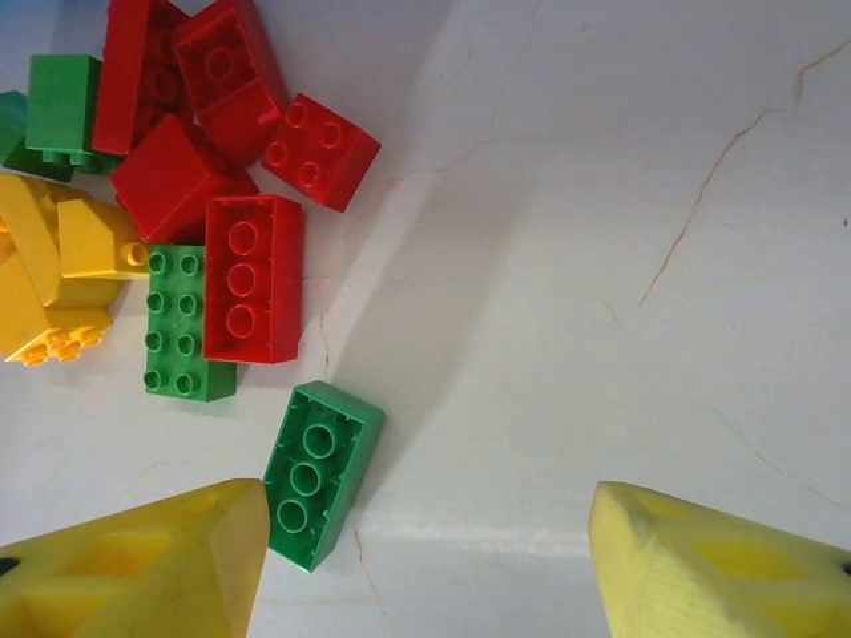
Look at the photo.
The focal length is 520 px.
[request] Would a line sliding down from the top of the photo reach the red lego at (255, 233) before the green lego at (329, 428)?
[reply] yes
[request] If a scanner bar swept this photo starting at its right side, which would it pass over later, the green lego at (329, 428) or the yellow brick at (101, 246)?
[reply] the yellow brick
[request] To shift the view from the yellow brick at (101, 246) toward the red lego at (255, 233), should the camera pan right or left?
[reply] right
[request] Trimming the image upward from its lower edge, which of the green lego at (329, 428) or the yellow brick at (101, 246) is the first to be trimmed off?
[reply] the green lego
